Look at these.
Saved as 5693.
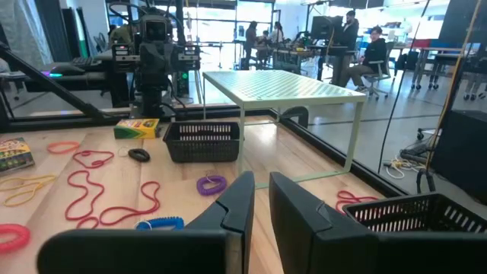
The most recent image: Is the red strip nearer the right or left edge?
left
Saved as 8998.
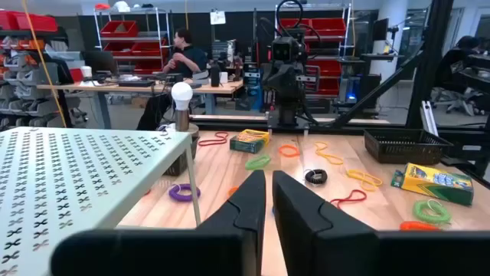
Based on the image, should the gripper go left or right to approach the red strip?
right
